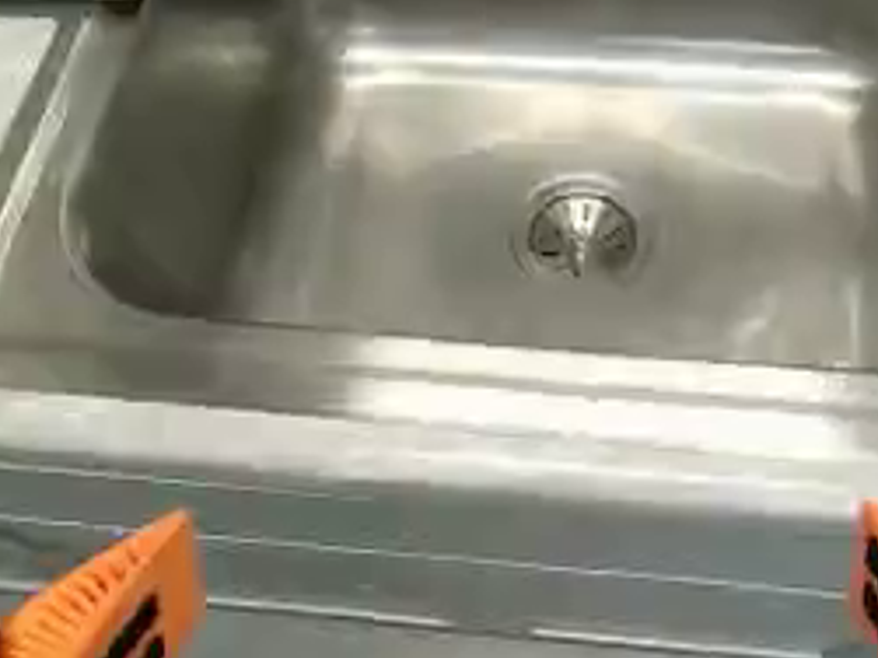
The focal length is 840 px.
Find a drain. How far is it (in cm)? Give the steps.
Location: (582, 236)
Opposite edges: (522, 232), (638, 232)
Apparent span = 638 - 522 = 116 px
Actual span ≈ 9.3 cm
Depth = focal length * actual span / apparent span = 840 * 9.3 / 116 = 67.3 cm
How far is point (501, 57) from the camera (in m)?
0.72
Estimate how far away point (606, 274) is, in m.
0.66
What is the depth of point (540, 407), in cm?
38.0
